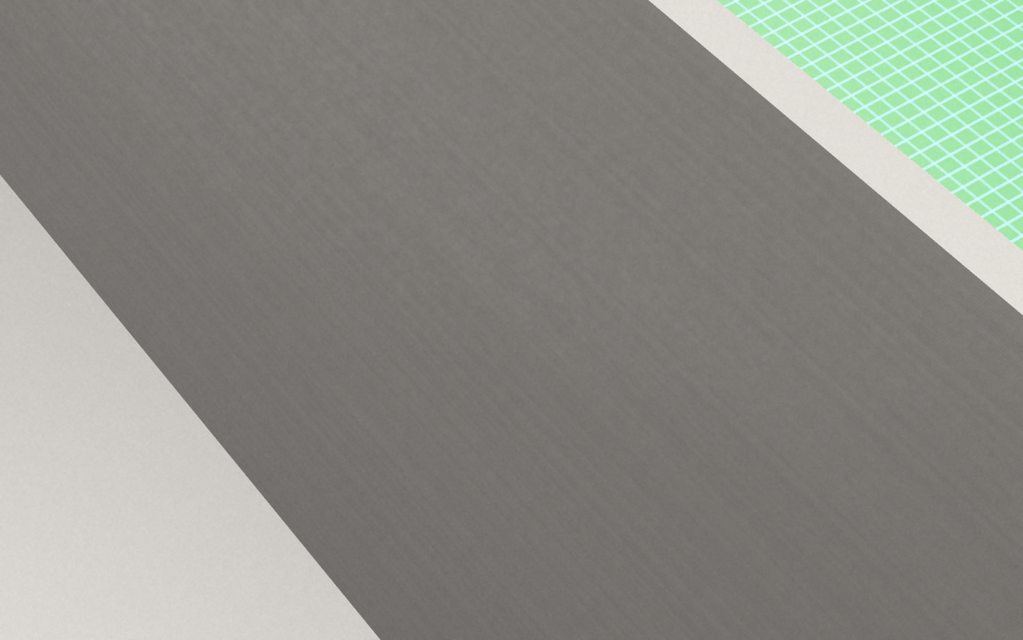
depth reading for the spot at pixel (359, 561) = 46.3 centimetres
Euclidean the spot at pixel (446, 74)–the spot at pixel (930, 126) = 118.9 centimetres
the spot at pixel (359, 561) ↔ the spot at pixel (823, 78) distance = 109.4 centimetres
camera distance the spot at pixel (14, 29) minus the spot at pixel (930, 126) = -98.0 centimetres
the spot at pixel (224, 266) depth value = 45.0 centimetres
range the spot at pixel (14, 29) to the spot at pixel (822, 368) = 27.5 centimetres
